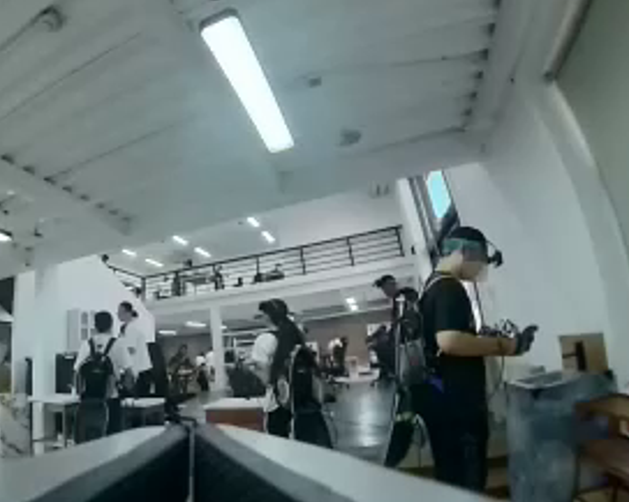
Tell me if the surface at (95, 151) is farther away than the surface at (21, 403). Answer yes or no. no
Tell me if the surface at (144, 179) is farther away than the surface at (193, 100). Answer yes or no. yes
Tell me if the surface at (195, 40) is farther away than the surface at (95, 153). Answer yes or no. no
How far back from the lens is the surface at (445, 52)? 2.33 meters
